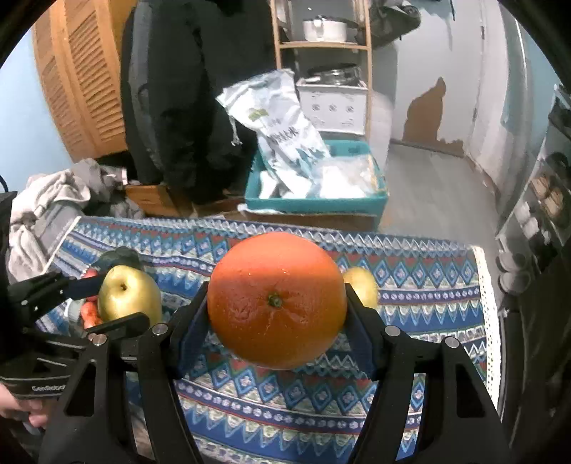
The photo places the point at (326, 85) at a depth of 55 cm.
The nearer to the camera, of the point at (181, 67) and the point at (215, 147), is the point at (181, 67).
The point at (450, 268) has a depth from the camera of 30 cm.
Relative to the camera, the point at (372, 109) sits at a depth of 83 cm.
